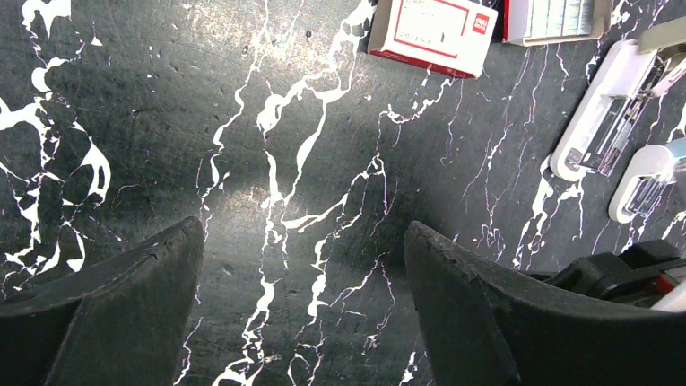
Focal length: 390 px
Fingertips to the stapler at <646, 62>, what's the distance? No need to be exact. The distance separating the stapler at <646, 62> from the fingertips is 27 cm.
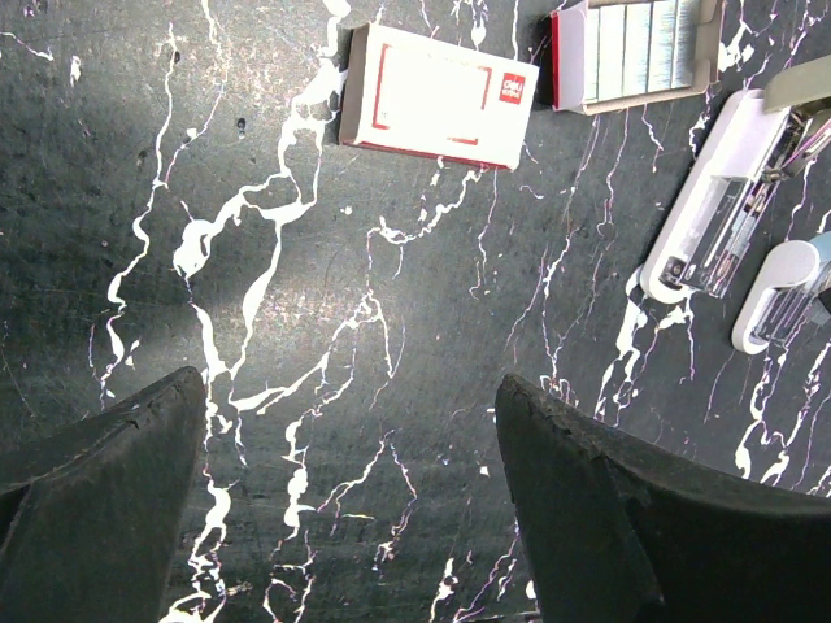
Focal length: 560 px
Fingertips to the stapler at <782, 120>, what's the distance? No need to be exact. The distance separating the stapler at <782, 120> from the fingertips is 24 cm.
